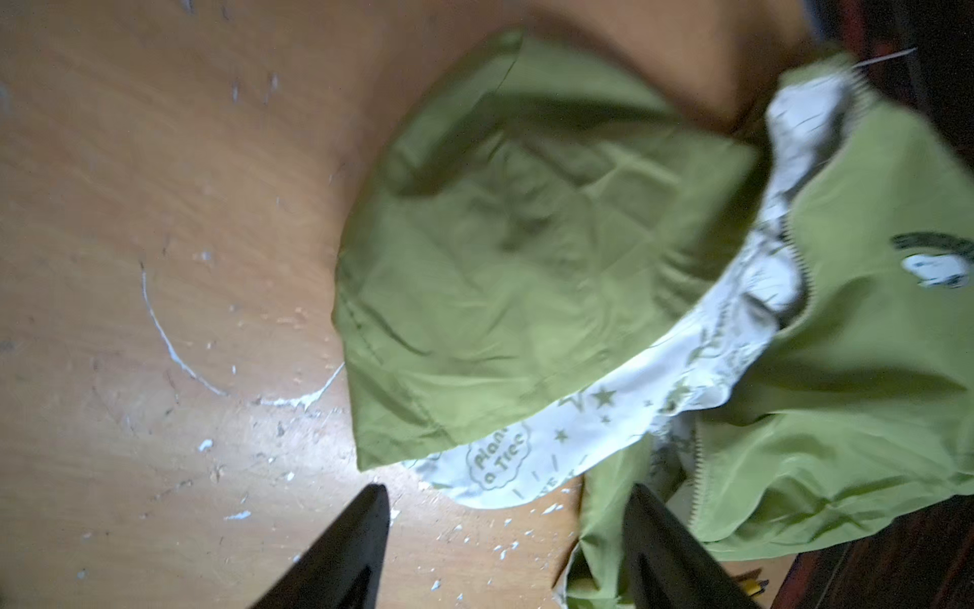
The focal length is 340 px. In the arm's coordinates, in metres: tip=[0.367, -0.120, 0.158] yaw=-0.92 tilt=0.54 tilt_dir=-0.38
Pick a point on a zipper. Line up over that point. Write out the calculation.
Zipper: pixel (864, 96)
Spot straight below the gripper: (417, 384)
Offset right in the image ≈ 0.272 m
Offset up in the image ≈ 0.151 m
Image right, in the arm's axes = (cos(yaw), sin(yaw)) = (cos(-0.92), sin(-0.92)) = (0.606, -0.796)
Image up, in the arm's axes = (-sin(yaw), cos(yaw)) = (0.796, 0.606)
Move = offset right × image right + offset up × image up = 0.272 × (0.606, -0.796) + 0.151 × (0.796, 0.606) = (0.285, -0.125) m
New position = tip + move = (0.367, -0.120) + (0.285, -0.125) = (0.652, -0.245) m
Length of the move = √(0.285² + (-0.125)²) = 0.311 m
Already lined up (within 0.02 m)? 0.311 ≥ 0.02, so no
